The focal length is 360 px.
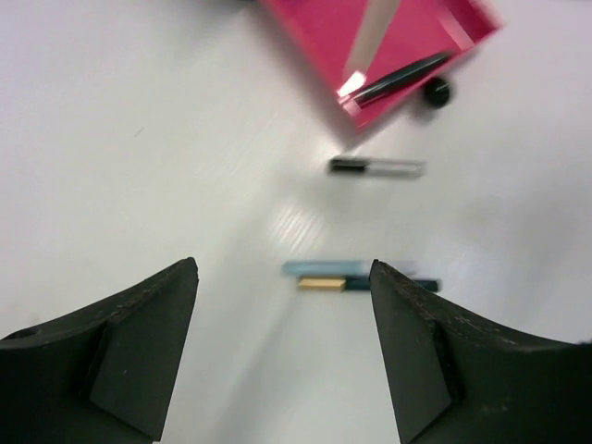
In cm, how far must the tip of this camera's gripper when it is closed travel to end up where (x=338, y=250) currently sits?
19.5

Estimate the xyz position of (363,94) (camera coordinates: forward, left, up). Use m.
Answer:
(0.340, -0.060, 0.120)

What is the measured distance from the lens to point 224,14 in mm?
352

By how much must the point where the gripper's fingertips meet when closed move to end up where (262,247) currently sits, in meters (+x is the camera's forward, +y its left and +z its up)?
(0.184, 0.027, -0.004)

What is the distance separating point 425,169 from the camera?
0.35m

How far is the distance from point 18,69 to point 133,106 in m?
0.11

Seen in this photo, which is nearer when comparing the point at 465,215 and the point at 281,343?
the point at 281,343

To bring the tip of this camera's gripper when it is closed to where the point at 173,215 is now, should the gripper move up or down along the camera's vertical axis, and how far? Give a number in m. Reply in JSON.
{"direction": "up", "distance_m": 0.024}

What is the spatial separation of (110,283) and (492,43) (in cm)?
44.5

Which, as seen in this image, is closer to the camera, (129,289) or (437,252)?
(129,289)

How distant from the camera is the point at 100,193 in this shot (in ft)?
1.07

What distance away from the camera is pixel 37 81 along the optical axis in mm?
331

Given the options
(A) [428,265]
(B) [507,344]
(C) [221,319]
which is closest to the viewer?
(B) [507,344]

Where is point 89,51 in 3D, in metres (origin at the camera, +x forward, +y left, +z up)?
(0.338, 0.198, 0.161)

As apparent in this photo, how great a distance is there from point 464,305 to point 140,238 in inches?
12.16

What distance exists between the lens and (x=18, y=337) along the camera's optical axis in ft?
0.24

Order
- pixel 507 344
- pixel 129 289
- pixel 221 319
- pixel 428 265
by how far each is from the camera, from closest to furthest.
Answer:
pixel 507 344 < pixel 129 289 < pixel 221 319 < pixel 428 265

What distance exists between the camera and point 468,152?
361mm

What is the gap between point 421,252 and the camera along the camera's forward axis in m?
0.35

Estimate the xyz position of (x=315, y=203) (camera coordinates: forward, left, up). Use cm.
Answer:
(34.2, -1.5, 1.8)

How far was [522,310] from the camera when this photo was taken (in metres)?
0.35

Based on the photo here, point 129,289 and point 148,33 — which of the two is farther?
point 148,33

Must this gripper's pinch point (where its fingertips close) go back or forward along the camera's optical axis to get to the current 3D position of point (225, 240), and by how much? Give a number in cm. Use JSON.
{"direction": "forward", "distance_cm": 18.2}

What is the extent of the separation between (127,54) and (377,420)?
16.26 inches

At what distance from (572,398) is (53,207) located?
1.236 feet

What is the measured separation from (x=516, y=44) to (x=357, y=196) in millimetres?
241

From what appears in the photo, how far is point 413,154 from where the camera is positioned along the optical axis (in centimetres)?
35.6
